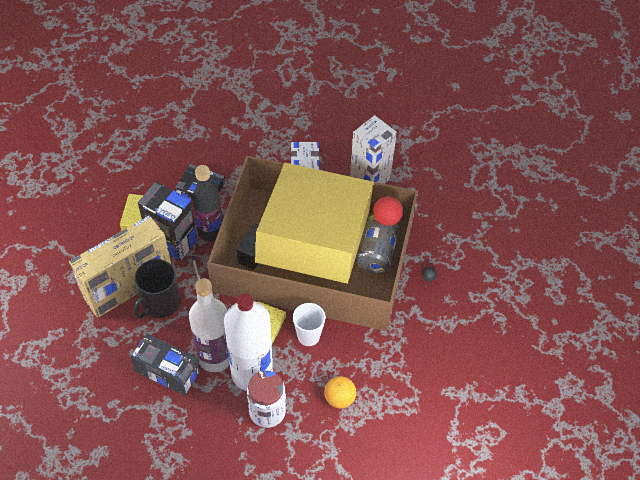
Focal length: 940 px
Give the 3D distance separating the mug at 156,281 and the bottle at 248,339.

About 0.40 meters

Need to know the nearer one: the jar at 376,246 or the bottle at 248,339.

The bottle

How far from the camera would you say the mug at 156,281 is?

About 2.08 meters

